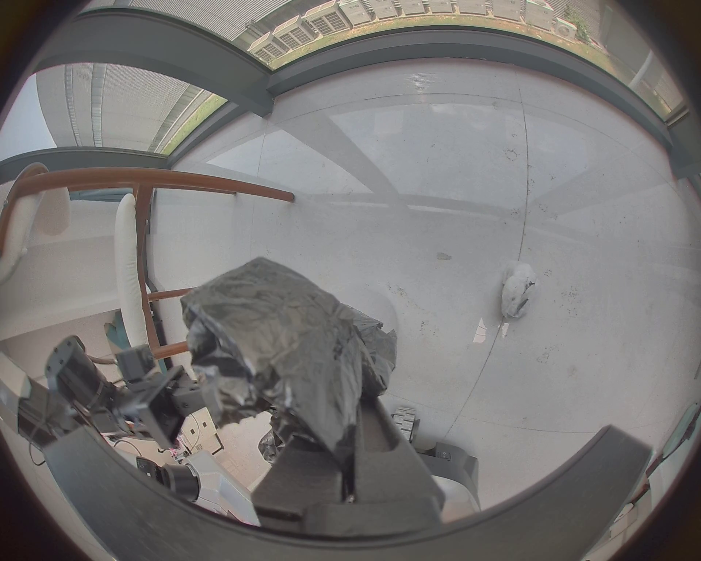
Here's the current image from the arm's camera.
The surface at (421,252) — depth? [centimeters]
39.2cm
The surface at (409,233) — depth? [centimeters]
39.6cm
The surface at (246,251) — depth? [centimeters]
64.9cm
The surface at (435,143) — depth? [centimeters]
33.1cm
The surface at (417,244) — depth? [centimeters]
39.4cm
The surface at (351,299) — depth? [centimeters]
48.7cm
